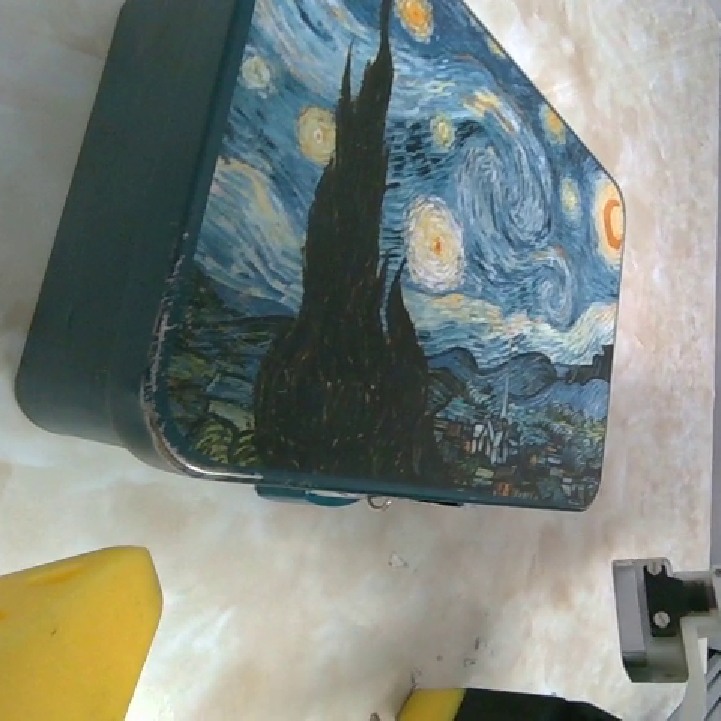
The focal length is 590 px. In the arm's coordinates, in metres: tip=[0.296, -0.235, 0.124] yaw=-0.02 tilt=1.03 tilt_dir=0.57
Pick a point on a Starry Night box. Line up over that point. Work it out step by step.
Starry Night box: at (332, 278)
Where the gripper would land: (123, 500)
Offset right in the image ≈ 0.005 m
Offset up in the image ≈ 0.052 m
Image right, in the arm's axes = (cos(yaw), sin(yaw)) = (cos(-0.02), sin(-0.02)) = (1.000, -0.020)
Image up, in the arm's axes = (-sin(yaw), cos(yaw)) = (0.020, 1.000)
Move = offset right × image right + offset up × image up = 0.005 × (1.000, -0.020) + 0.052 × (0.020, 1.000) = (0.006, 0.052) m
Target = tip + move = (0.296, -0.235) + (0.006, 0.052) = (0.302, -0.183) m
Distance to move = √(0.006² + 0.052²) = 0.052 m
Already lined up (within 0.02 m)? 0.052 ≥ 0.02, so no
